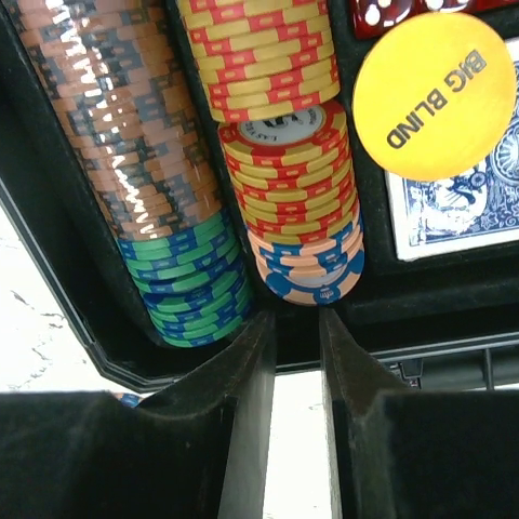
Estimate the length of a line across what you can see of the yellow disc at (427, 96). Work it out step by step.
Real span: about 4.7 cm
Edge pixels: (354, 96), (515, 96)
Apparent span = 515 - 354 = 161 px
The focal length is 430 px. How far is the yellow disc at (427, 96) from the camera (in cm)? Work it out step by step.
Depth = focal length * real span / apparent span = 430 * 4.7 / 161 = 12.6 cm
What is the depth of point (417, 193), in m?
0.142
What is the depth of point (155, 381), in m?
0.156
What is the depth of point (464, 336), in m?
0.142
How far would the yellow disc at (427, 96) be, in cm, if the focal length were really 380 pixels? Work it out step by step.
Depth = focal length * real span / apparent span = 380 * 4.7 / 161 = 11.1 cm
